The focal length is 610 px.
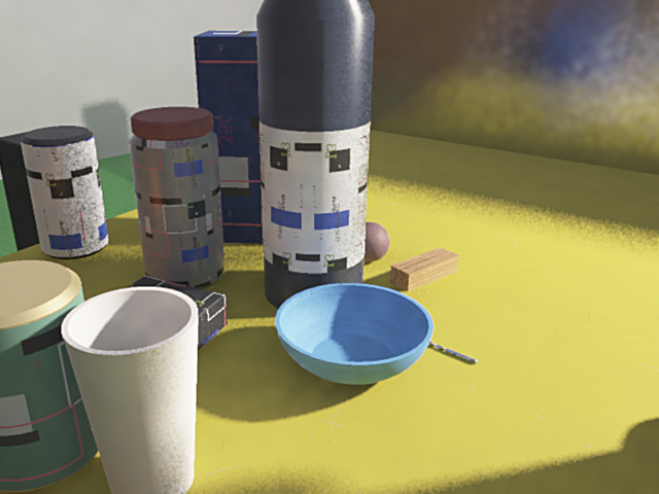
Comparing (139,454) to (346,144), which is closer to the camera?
(139,454)

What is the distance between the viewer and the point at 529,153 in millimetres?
981

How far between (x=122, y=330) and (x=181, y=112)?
0.800 ft

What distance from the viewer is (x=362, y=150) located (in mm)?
475

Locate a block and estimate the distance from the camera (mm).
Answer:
[423,269], 557 mm

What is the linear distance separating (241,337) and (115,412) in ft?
0.64

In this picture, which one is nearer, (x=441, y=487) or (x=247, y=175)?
(x=441, y=487)

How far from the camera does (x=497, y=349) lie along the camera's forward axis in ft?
1.54

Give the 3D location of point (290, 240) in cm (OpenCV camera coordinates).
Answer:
(-3.1, -0.5, 48.6)

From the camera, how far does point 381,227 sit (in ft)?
1.95

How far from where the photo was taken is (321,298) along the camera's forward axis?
482mm

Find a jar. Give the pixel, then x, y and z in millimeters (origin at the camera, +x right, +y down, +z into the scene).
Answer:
(178, 195), at (-124, -43, 499)

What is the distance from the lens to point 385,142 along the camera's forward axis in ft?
3.43

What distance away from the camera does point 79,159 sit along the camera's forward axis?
1.865ft

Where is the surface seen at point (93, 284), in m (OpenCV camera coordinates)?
(-0.217, 0.035, 0.554)

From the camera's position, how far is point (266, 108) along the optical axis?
1.506 ft

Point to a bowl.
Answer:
(353, 331)

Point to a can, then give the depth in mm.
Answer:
(13,373), 296 mm

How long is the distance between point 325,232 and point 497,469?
0.21m

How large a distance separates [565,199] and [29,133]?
24.67 inches
